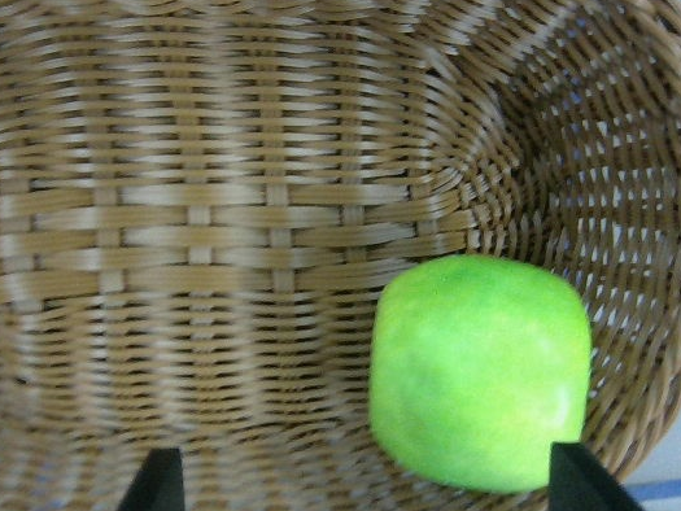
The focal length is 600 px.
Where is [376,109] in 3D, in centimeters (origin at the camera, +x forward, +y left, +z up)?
(23.9, -1.4, 5.8)

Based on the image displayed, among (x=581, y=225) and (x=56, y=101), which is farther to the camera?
(x=581, y=225)

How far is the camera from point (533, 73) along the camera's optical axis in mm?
238

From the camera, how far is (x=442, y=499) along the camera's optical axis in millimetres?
236

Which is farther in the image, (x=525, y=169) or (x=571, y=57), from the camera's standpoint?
(x=525, y=169)

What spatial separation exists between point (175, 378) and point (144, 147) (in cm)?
9.1

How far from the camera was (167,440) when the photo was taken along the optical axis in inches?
9.43

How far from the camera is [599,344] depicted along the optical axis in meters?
0.246

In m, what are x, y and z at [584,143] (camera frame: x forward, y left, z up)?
(0.242, -0.097, 0.045)

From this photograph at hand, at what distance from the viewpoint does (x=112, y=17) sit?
0.698 ft

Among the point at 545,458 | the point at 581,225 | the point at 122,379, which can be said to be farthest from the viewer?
the point at 581,225

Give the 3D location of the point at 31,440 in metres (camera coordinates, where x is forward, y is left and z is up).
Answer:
(0.229, 0.119, -0.071)

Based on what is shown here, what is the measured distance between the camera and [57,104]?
21.4 cm

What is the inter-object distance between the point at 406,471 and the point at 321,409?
0.042 m

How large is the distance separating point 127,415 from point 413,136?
0.159 m

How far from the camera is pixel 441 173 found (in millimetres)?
249

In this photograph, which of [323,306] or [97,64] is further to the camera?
[323,306]

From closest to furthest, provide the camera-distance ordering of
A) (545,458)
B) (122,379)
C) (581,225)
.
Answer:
(545,458), (122,379), (581,225)

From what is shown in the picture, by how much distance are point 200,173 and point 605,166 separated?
158mm

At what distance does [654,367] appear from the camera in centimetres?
22.8

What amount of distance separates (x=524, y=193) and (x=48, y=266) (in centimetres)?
19.5

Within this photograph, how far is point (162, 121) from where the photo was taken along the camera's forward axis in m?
0.223

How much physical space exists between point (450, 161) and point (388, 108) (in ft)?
0.111
